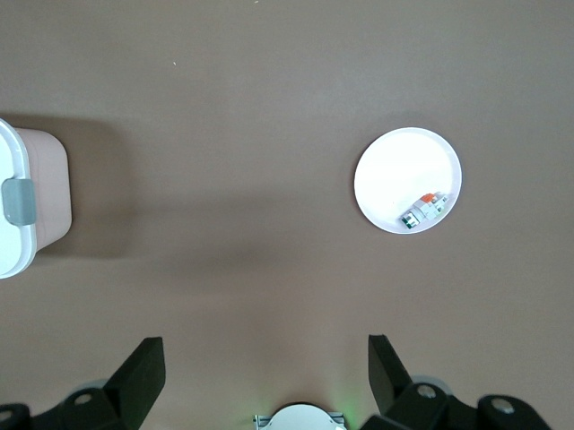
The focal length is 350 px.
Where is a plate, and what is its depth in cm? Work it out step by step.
Location: (395, 176)
Edges: (353, 180), (461, 180)
Apparent size = 461 - 353 = 108 px
True size ≈ 18.7 cm
Distance from the camera = focal length * true size / apparent size = 350 * 18.7 / 108 = 60.6 cm
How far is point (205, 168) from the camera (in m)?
0.615
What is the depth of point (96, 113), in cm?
59.7
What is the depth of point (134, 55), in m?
0.576
